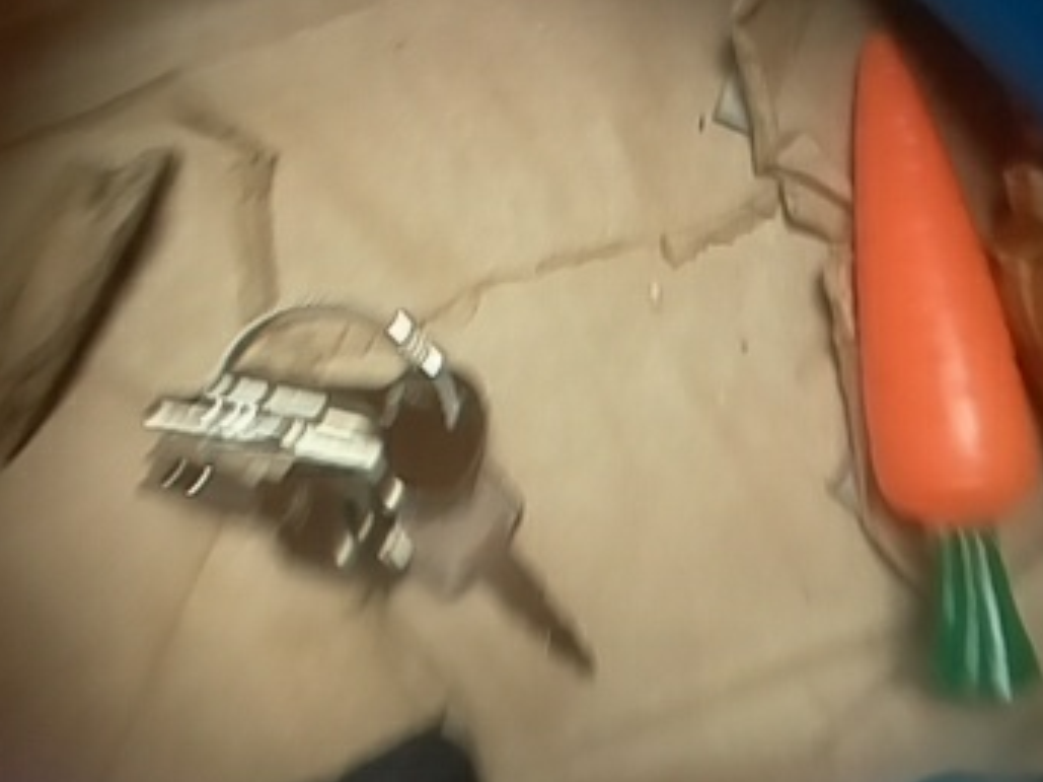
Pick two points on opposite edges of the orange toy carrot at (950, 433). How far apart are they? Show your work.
Actual size ≈ 12.9 cm
Edges: (858, 64), (1015, 693)
Apparent size = √((1015 - 858)² + (693 - 64)²) = 648 px
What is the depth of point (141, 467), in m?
0.203
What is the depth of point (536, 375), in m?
0.204
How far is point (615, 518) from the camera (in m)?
0.205
